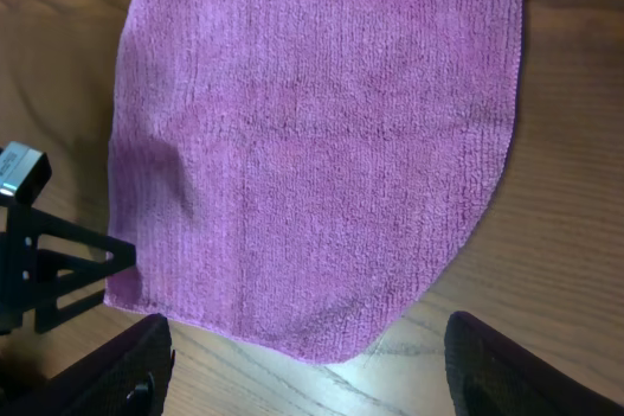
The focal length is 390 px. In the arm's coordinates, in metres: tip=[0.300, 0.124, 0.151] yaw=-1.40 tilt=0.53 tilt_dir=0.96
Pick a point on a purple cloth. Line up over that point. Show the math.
Purple cloth: at (315, 101)
Going straight down, the gripper lands at: (402, 240)
Error right in the picture ≈ -0.059 m
Error up in the picture ≈ 0.090 m
Picture right, in the arm's axes = (cos(yaw), sin(yaw)) = (cos(-1.40), sin(-1.40)) = (0.170, -0.985)
Picture up, in the arm's axes = (-sin(yaw), cos(yaw)) = (0.985, 0.170)
Move = error right × picture right + error up × picture up = -0.059 × (0.170, -0.985) + 0.090 × (0.985, 0.170) = (0.079, 0.073) m
Goal = tip + move = (0.300, 0.124) + (0.079, 0.073) = (0.379, 0.197) m
Distance to move = √(0.079² + 0.073²) = 0.108 m
Lined up before the move (within 0.02 m)? 0.108 ≥ 0.02, so no
